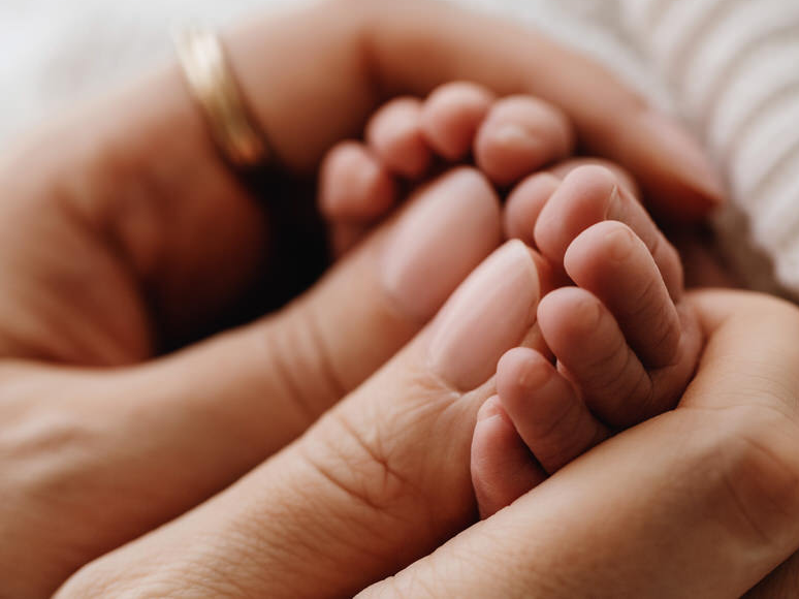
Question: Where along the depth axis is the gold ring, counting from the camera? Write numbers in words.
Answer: six inches

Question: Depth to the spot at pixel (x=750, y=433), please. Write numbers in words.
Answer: four inches

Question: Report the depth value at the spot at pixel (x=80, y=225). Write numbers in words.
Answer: six inches

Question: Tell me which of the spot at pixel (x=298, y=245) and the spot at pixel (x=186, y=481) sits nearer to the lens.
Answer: the spot at pixel (x=186, y=481)

